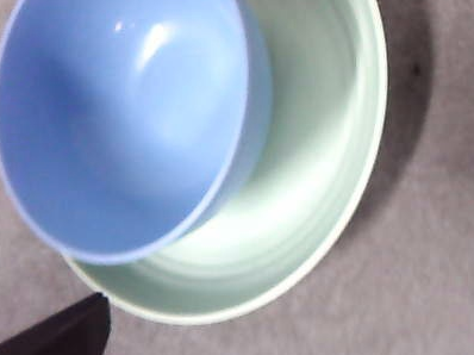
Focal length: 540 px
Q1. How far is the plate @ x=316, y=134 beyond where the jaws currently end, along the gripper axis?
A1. around 126mm

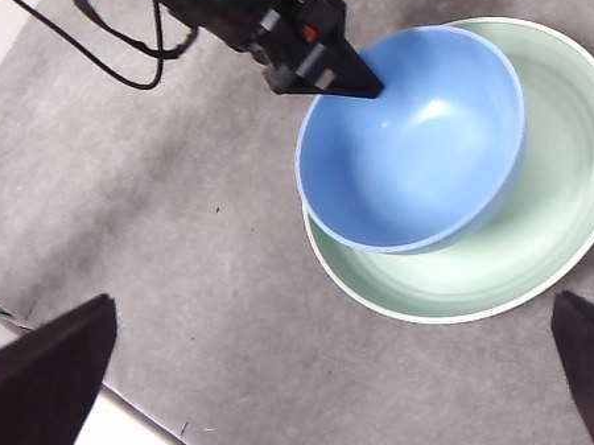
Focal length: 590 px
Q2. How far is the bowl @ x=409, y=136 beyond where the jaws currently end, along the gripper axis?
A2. around 267mm

